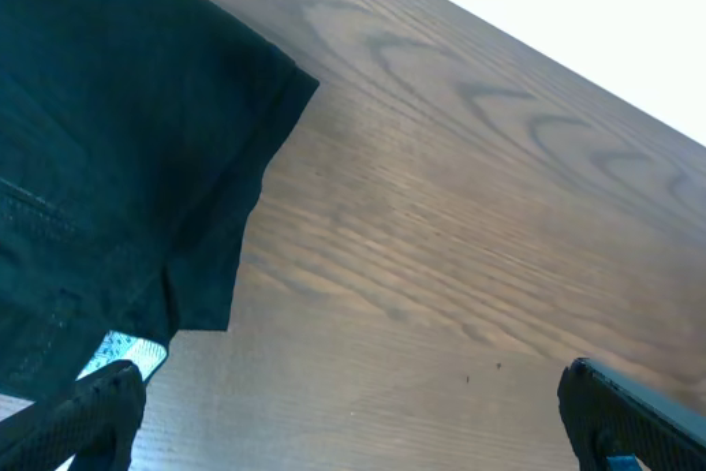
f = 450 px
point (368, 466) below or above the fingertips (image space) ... Below.
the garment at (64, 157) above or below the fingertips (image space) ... Above.
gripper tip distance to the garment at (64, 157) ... 232 millimetres.
